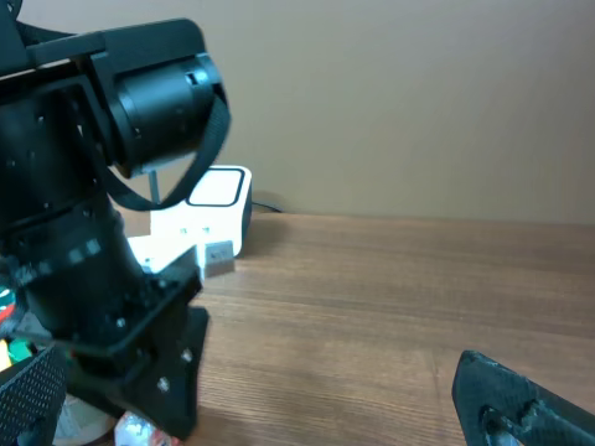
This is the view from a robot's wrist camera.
Depth to point (184, 383), please.
A: 14.0 cm
B: 21.3 cm
B

what depth is point (320, 380) at
A: 340.3 cm
B: 156.9 cm
C: 72.4 cm
D: 33.4 cm
D

What's the depth to point (211, 348)?
A: 21.6 cm
B: 36.6 cm
C: 61.8 cm
B

What is the direct line distance between point (378, 264) and point (234, 283)?
A: 11.0 cm
B: 28.5 cm
C: 17.8 cm
D: 6.9 cm
C

how far is point (581, 200) from point (148, 129) in real life
A: 10.7 cm
B: 62.1 cm
C: 34.6 cm
D: 19.3 cm
B

